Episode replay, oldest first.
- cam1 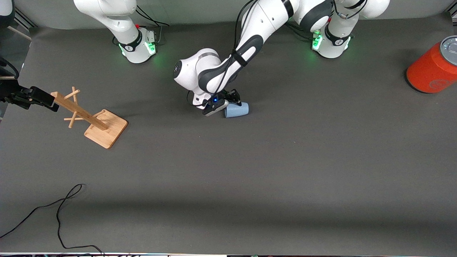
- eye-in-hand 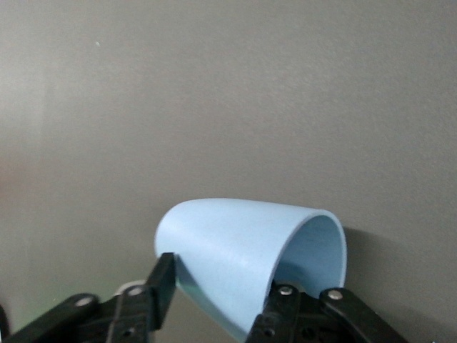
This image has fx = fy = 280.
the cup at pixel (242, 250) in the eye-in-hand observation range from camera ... 4.9 inches.
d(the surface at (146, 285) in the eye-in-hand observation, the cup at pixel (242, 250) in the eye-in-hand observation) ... 1.8 inches.
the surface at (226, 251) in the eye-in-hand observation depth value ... 5.1 inches.
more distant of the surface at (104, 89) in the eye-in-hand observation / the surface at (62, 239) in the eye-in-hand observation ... The surface at (62, 239) in the eye-in-hand observation.
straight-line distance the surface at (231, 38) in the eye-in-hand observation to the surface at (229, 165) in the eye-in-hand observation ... 4.0 inches.
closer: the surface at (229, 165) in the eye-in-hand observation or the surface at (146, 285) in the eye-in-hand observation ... The surface at (146, 285) in the eye-in-hand observation.
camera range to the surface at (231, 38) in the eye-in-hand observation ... 8.6 inches.
